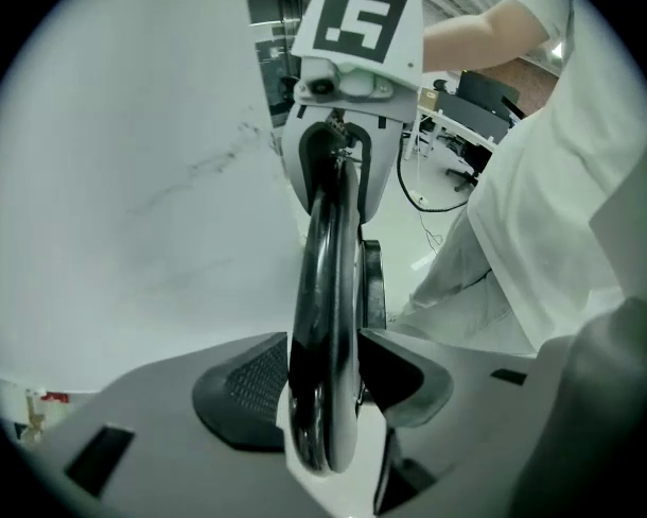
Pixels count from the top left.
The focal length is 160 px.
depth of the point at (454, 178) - 1.62 m
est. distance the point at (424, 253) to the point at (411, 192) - 0.74 m
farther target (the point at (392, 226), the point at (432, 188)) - the point at (432, 188)
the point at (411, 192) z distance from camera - 1.50 m
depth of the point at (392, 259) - 1.17 m
